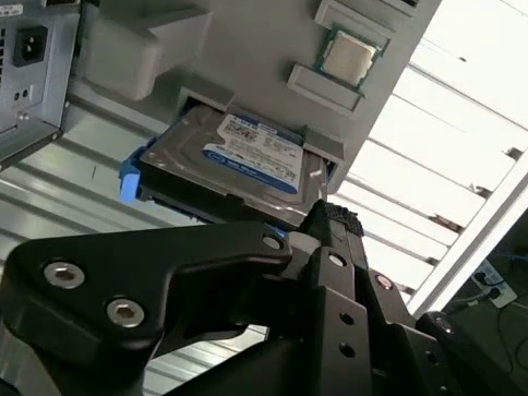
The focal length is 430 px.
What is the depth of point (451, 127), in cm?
34.9
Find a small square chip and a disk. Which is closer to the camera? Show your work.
Small square chip: at (346, 57), depth ≈ 30.7 cm
Disk: at (246, 157), depth ≈ 26.2 cm
Comparison: 26.2 < 30.7
Closer: disk
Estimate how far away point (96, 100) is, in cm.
34.8
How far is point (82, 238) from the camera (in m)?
0.08
